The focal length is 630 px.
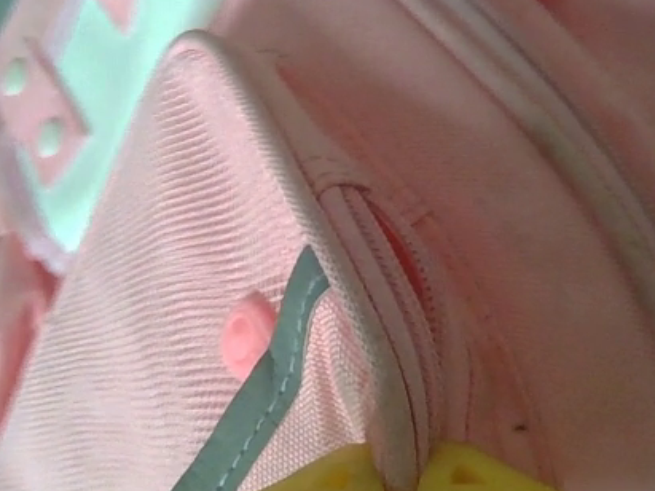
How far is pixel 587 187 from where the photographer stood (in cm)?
11.0

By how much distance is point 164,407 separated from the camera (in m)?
0.15

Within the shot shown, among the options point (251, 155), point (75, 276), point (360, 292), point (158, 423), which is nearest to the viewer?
point (360, 292)

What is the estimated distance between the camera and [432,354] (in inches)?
3.54

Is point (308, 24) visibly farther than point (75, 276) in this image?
No

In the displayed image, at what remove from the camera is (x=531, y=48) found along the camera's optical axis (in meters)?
0.12

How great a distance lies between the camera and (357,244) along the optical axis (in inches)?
3.79

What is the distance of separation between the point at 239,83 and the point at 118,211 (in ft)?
0.20

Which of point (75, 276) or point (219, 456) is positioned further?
point (75, 276)

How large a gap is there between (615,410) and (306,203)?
0.202 ft

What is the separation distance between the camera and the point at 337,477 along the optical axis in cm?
8.0

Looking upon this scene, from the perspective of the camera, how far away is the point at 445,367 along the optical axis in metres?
0.09

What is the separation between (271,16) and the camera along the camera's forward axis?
15.7 cm

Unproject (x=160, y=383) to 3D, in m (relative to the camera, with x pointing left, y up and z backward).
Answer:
(0.038, -0.031, -0.147)

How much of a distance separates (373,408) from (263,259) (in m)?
0.04

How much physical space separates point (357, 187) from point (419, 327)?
0.087ft

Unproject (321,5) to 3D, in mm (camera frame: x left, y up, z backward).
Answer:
(1, 56, -149)

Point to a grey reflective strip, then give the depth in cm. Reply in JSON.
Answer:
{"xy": [266, 372], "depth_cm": 11.1}
